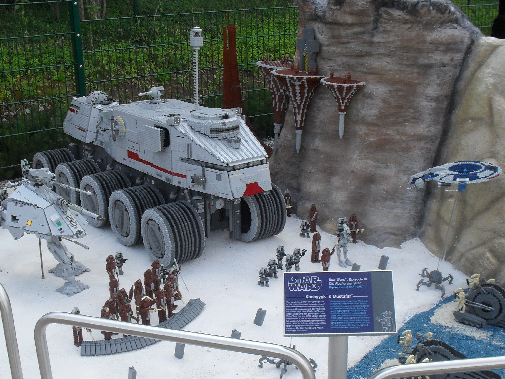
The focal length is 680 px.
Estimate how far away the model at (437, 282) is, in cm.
283.0
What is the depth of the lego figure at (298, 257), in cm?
299.3
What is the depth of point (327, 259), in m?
2.901
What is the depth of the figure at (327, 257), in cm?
292.6
